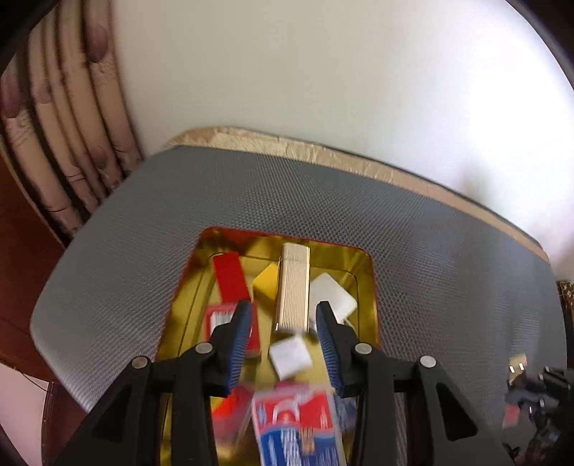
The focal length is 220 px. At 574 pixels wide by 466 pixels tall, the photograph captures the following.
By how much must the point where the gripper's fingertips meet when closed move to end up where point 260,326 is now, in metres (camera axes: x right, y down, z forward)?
(-0.021, 0.043, 0.076)

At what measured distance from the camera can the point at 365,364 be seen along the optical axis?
0.068 metres

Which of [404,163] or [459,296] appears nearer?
[459,296]

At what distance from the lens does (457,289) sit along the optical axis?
9.61 inches

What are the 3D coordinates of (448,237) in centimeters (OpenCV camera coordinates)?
(29.0, -1.7, 30.5)

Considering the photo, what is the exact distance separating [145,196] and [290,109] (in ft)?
1.169

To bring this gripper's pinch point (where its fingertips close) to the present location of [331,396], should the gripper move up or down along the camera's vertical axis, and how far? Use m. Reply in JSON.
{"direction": "down", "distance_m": 0.077}

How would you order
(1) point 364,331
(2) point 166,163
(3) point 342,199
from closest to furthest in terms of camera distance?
(1) point 364,331
(3) point 342,199
(2) point 166,163

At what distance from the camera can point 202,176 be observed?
361 mm

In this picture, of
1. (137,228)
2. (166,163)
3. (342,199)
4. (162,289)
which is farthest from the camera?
(166,163)

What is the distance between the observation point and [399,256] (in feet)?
0.901

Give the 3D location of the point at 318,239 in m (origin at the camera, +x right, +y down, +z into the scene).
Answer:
(0.046, -0.010, 0.285)

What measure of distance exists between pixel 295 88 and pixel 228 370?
0.502m

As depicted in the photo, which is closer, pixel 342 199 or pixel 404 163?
pixel 342 199

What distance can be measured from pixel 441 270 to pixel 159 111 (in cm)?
80.1

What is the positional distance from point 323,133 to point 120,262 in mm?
470

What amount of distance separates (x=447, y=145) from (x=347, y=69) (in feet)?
0.891

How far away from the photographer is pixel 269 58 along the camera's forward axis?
343 millimetres

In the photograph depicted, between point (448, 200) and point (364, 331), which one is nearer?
point (364, 331)

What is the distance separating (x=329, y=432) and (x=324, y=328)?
97 millimetres

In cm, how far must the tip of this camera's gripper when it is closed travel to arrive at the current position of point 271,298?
7.0

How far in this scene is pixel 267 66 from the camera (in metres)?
0.359

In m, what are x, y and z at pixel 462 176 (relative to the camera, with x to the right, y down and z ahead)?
(0.438, -0.171, 0.381)

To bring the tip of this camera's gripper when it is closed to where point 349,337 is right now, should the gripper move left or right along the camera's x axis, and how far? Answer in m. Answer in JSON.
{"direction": "right", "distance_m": 0.029}

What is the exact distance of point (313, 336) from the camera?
205 millimetres

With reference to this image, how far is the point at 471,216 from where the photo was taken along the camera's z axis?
0.345 m

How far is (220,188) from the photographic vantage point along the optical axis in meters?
0.340
